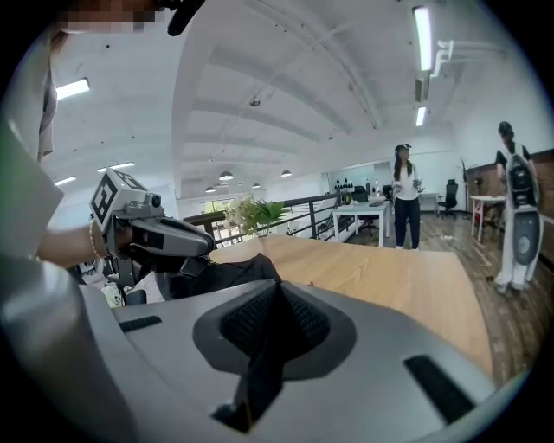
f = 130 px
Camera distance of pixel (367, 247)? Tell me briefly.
It's about 54 centimetres away.
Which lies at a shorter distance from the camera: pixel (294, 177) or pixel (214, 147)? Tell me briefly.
Should be pixel (214, 147).
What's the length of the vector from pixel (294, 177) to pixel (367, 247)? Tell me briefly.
They're about 599 centimetres apart.
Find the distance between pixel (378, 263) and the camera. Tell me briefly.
Somewhere near 39 centimetres.
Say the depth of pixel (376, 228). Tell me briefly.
Close to 265 centimetres.
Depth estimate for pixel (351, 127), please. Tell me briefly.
It's roughly 407 centimetres from the lens.
